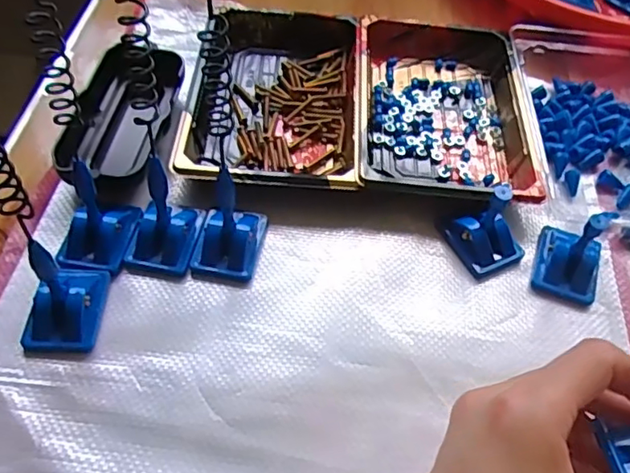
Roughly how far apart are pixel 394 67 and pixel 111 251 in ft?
0.782

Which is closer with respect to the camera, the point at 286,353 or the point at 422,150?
the point at 286,353

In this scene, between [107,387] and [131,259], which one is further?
[131,259]

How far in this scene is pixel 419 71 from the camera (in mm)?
422

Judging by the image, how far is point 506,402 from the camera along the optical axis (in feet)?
0.656

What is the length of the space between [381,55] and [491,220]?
17.8 cm

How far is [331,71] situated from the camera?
41.2cm

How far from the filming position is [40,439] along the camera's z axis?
25.9cm

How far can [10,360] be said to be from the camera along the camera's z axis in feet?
0.924

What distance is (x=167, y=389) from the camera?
0.909 feet

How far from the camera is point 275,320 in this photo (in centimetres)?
30.1

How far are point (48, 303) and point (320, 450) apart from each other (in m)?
0.150

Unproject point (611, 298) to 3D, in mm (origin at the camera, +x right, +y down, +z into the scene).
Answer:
(164, 34, 319)

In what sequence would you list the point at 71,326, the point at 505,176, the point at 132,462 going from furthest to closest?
the point at 505,176 → the point at 71,326 → the point at 132,462

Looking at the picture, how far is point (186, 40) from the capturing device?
43.8 cm

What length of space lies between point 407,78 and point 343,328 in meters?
0.204

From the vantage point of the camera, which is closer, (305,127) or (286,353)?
(286,353)

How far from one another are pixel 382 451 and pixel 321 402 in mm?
35

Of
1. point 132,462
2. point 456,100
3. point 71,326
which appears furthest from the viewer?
point 456,100

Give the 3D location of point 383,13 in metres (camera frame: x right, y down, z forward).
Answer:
(0.056, -0.181, 0.472)

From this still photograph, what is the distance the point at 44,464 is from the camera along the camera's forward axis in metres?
0.252

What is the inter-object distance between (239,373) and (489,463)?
0.431ft

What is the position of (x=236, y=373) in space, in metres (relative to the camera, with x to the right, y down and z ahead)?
(-0.038, 0.067, 0.282)
